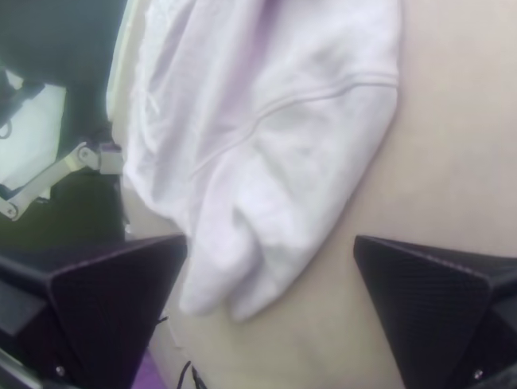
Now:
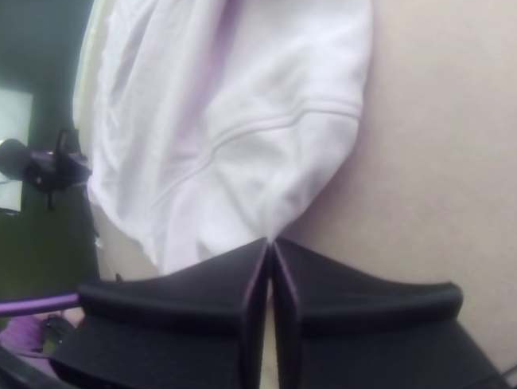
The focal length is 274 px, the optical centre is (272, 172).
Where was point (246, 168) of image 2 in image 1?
[289, 136]
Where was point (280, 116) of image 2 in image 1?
[325, 88]
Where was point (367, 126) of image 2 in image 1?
[403, 93]
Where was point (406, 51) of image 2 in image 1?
[431, 29]
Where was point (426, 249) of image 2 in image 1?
[456, 204]
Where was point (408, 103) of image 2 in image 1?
[435, 72]
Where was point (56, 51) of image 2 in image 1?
[90, 46]
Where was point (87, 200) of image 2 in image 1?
[119, 190]
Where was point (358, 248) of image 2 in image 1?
[393, 206]
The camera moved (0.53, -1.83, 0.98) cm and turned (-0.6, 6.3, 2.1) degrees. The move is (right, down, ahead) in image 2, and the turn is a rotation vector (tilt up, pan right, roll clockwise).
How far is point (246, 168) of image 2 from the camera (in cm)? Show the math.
In image 1: (289, 136)
Lens distortion: small
With the camera's turn undone = (289, 136) rotated by (0.6, -6.3, -2.1) degrees = (257, 133)
Disparity in y = 133 − 168 = -35 px
Pixels from centre = 133 − 172 = -39 px
Depth = (focal length × move down − pixels from centre × move ahead) ÷ disparity = (274 × (-1.83) − (-39) × 0.98) ÷ (-35) = (-501.42 − (-38.22)) ÷ (-35) = -463.2 ÷ (-35) = 13.2 cm
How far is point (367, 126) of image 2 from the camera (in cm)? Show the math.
In image 1: (403, 93)
Lens distortion: too large to triangulate
Depth by eye ≈ 9.6 cm
